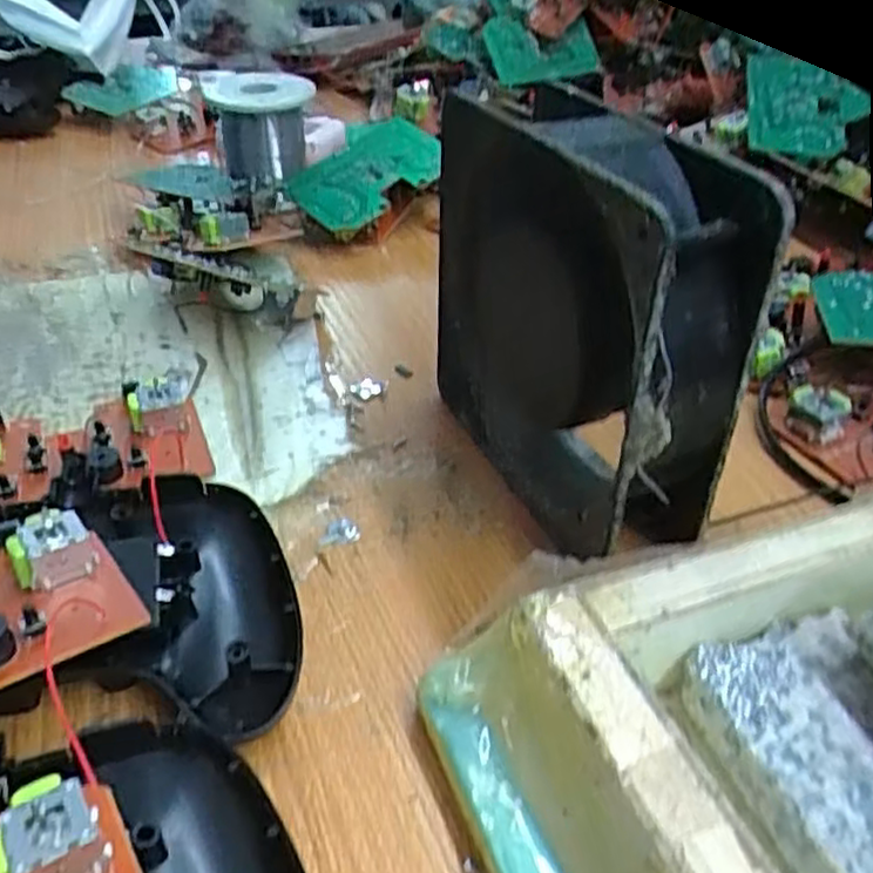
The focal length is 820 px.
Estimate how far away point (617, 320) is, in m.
0.240
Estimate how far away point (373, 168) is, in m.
0.446
